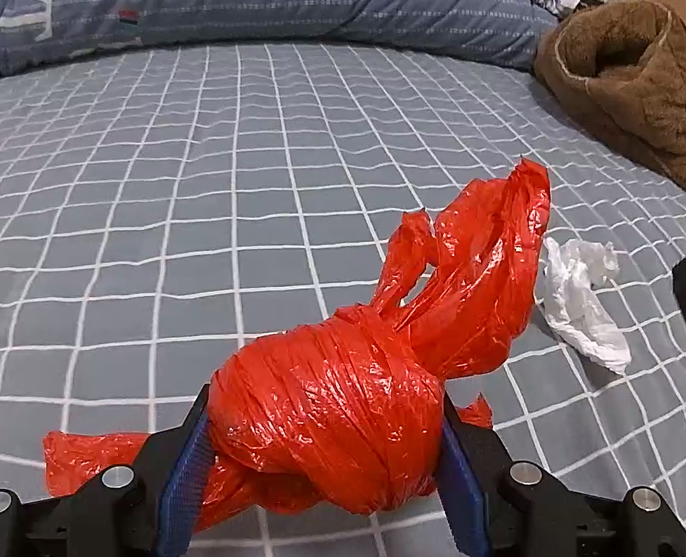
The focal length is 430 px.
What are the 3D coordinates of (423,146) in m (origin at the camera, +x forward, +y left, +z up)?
(0.441, -0.087, 0.141)

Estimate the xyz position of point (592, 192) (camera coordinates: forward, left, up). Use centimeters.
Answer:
(41.8, -27.8, 9.7)

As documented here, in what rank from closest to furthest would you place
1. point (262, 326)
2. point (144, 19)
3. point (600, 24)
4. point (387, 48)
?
point (262, 326) → point (600, 24) → point (144, 19) → point (387, 48)

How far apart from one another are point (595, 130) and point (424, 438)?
2.130ft

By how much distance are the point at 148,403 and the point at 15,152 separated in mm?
384

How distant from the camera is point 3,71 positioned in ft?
1.796

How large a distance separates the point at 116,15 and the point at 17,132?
0.288 meters

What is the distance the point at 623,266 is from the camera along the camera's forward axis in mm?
329

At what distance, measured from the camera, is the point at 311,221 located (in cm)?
32.0

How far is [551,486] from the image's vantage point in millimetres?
70

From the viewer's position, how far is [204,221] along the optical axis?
12.13 inches

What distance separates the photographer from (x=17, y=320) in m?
0.217

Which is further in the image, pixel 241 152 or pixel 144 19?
pixel 144 19

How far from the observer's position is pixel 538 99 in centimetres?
64.0

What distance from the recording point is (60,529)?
5.8 centimetres

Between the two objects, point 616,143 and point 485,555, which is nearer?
point 485,555

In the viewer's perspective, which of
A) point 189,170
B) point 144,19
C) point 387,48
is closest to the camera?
point 189,170

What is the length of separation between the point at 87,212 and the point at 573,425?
0.379m

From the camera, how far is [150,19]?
1.866ft

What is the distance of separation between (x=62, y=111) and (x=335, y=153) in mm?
378

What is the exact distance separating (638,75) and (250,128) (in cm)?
53.8

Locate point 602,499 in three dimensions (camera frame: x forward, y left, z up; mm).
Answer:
(68, -54, -44)

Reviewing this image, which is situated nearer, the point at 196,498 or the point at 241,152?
the point at 196,498
